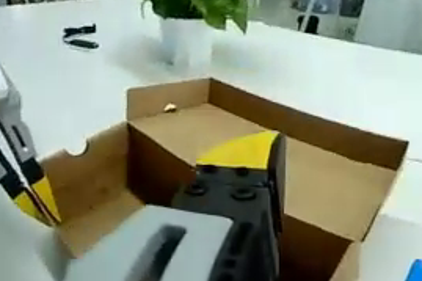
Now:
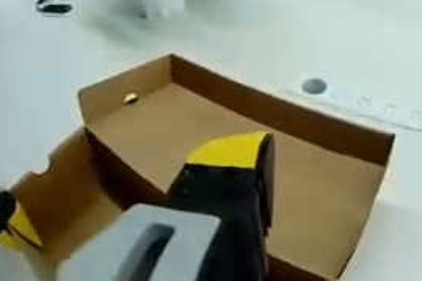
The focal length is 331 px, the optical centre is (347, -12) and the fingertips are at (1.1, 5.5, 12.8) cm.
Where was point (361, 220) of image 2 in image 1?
[377, 204]
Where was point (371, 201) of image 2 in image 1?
[384, 192]
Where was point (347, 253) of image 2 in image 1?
[367, 224]
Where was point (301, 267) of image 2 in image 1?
[327, 230]
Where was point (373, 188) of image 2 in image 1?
[386, 185]
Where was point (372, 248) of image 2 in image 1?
[385, 249]
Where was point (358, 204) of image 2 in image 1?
[373, 193]
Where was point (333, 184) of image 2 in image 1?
[351, 180]
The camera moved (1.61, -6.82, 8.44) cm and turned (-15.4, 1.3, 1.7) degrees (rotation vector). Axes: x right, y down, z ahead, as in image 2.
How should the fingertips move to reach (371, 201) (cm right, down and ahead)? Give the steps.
Same point in image 1: (384, 192)
Lens distortion: noticeable, but triangulation still works here
Without the rotation = (384, 192) rotated by (15.4, -1.3, -1.7) degrees = (377, 83)
Disparity in y = 83 - 201 = -118 px
Pixels from centre = 83 - (-12) = 95 px
Depth = (focal length × move down - pixels from centre × move ahead) / disparity = (331 × (-6.82) - 95 × 8.44) / (-118) = (-2257.42 - 801.8) / (-118) = -3059.22 / (-118) = 25.9 cm
Right of the camera ≈ 2.2 cm
Down from the camera ≈ 19.6 cm
Offset = (right, down, depth) - fingertips = (2.2, 19.6, 25.9) - (1.1, 5.5, 12.8) = (1.1, 14.1, 13.1) cm
Is that point where the fingertips would close? no
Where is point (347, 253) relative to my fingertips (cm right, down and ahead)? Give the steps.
Same point in image 1: (367, 224)
Lens distortion: too large to triangulate
Depth by eye ≈ 18.9 cm
Right of the camera ≈ 0.0 cm
Down from the camera ≈ 19.8 cm
Offset = (right, down, depth) - fingertips = (0.0, 19.8, 18.9) - (1.1, 5.5, 12.8) = (-1.1, 14.3, 6.1) cm
Is that point where the fingertips would close? no
